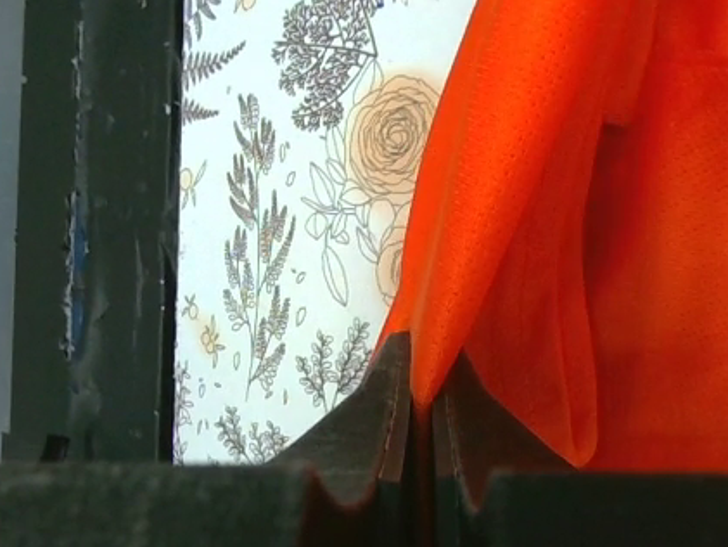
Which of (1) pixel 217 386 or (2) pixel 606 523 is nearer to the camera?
(2) pixel 606 523

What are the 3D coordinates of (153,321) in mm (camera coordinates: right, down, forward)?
(-86, 20, 291)

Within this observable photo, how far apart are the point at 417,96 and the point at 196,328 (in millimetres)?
128

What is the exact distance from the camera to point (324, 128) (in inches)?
9.04

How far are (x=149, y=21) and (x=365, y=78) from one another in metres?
0.124

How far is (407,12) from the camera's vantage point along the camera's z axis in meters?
0.209

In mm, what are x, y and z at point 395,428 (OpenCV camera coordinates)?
(4, 21, 92)

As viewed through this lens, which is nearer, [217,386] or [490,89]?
[490,89]

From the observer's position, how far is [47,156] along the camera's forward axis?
343 mm

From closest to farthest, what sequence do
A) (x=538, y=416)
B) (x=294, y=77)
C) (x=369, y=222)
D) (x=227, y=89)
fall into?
1. (x=538, y=416)
2. (x=369, y=222)
3. (x=294, y=77)
4. (x=227, y=89)

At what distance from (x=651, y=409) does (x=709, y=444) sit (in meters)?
0.014

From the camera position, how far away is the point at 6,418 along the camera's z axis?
14.47 inches

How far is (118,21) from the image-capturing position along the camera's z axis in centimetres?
30.6

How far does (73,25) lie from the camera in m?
0.329

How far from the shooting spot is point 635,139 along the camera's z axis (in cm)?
15.2

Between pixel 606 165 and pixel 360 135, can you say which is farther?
pixel 360 135

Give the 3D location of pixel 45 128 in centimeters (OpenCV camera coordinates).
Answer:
(-15.4, -7.0, 34.4)

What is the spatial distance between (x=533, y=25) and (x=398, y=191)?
117mm

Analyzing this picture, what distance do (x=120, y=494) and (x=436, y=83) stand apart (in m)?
0.183

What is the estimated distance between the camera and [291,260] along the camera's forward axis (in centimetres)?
23.9

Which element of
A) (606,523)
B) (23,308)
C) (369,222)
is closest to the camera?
(606,523)

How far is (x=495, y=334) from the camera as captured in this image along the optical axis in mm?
142

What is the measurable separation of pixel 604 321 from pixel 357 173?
0.321 ft
